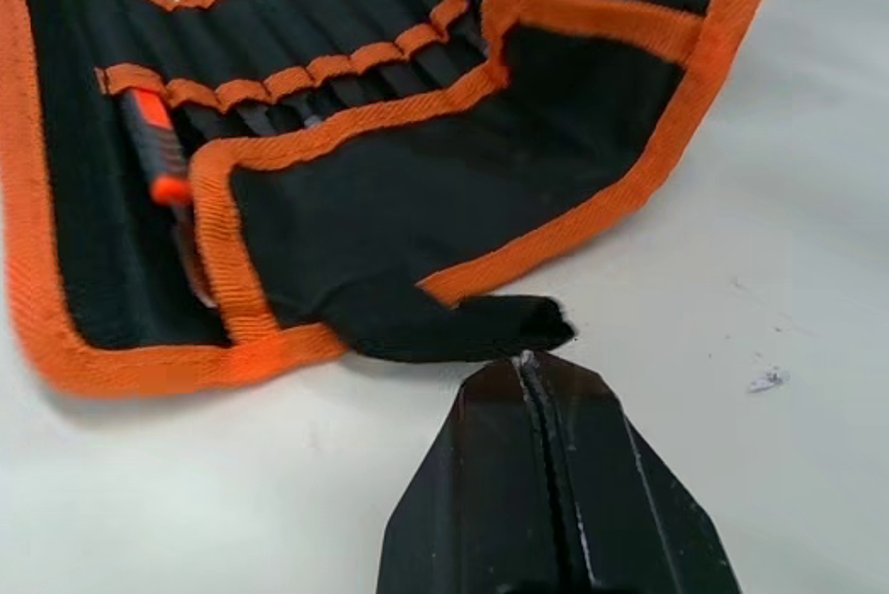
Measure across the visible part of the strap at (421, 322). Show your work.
True span ≈ 5.2 cm
Edges: (322, 307), (561, 344)
Span in the image = √((561 − 322)² + (344 − 307)²) = 242 px
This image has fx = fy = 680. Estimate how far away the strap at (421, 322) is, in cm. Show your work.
Distance = focal length × true span ÷ span in the image = 680 × 5.2 ÷ 242 = 14.6 cm
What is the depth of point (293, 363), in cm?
14.1
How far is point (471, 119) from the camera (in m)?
0.193
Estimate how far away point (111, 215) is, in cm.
15.9
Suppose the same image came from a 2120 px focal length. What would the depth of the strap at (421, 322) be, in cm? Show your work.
Distance = focal length × true span ÷ span in the image = 2120 × 5.2 ÷ 242 = 45.6 cm
